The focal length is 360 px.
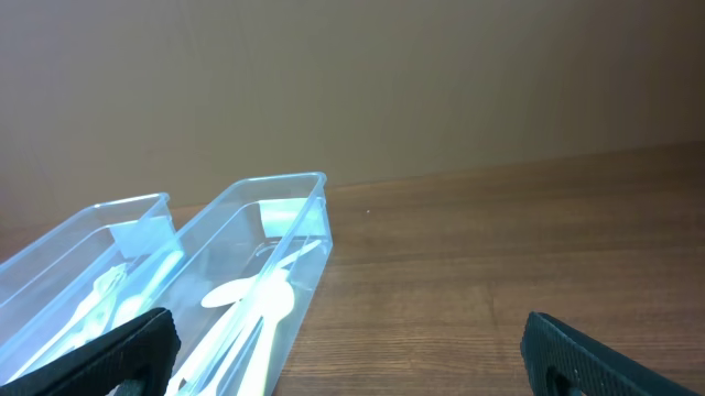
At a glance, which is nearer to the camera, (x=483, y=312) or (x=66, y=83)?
(x=483, y=312)

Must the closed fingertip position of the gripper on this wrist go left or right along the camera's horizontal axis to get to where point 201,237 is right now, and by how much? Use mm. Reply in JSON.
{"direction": "left", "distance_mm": 168}

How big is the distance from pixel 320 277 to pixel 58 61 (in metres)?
0.57

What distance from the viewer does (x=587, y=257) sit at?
1.213ft

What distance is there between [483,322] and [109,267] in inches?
19.68

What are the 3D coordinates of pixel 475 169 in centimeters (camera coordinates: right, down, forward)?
(21.6, -4.6, 60.9)

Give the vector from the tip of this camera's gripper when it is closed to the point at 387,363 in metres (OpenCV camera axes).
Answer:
(0.032, 0.106, 0.206)

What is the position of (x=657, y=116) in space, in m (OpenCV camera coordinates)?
(0.473, -0.124, 0.543)

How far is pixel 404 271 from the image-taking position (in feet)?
1.33

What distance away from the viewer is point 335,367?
1.005 ft

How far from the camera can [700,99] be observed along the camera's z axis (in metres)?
0.53

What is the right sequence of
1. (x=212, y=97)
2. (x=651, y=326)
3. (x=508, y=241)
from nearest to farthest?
1. (x=651, y=326)
2. (x=508, y=241)
3. (x=212, y=97)

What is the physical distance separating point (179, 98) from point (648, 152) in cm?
76.0

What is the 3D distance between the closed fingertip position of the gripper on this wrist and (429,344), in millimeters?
245

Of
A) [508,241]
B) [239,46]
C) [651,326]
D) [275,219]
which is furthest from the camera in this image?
[239,46]

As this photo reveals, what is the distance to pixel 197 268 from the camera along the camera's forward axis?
1.345 ft

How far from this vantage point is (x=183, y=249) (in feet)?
1.26

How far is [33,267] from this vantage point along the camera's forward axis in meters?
0.40

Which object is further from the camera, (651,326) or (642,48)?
(642,48)

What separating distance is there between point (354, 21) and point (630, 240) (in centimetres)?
44.4

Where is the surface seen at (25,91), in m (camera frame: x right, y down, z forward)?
(-0.557, -0.181, 0.610)

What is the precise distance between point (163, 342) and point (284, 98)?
1.743 ft

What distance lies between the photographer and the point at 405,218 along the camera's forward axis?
1.669ft

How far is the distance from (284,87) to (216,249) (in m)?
0.28

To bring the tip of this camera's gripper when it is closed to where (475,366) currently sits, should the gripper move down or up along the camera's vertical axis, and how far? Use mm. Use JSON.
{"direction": "down", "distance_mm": 101}

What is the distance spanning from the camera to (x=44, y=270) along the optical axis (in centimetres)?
41.6

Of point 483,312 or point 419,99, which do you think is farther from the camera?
point 419,99
